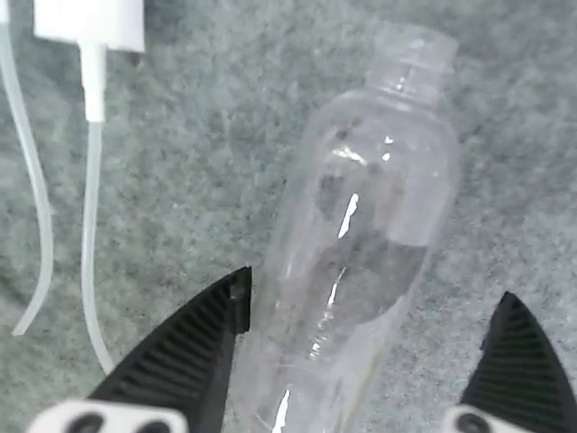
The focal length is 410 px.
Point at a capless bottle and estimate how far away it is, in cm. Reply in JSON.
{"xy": [379, 199], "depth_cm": 12.3}
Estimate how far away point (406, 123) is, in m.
0.117
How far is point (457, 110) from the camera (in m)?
0.124
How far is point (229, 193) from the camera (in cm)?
12.7
